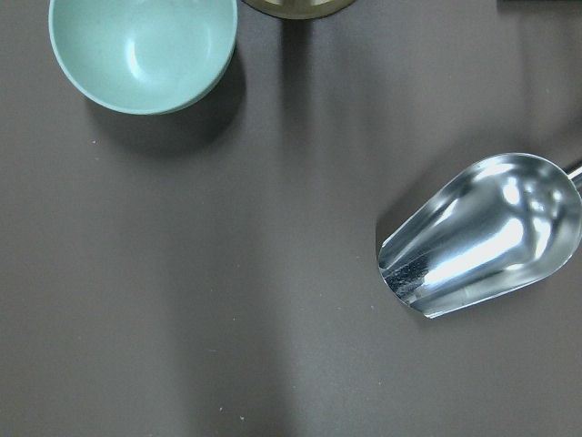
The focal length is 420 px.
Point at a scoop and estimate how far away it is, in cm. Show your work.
Location: (500, 228)
Edges: (462, 171), (508, 291)
Size in the image = √((508 - 462)² + (291 - 171)²) = 129 px
Actual size ≈ 9.8 cm
Depth = focal length × actual size / size in the image = 420 × 9.8 / 129 = 31.9 cm
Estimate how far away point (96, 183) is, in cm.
34.9
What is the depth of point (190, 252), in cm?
34.8
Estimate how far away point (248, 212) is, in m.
0.35
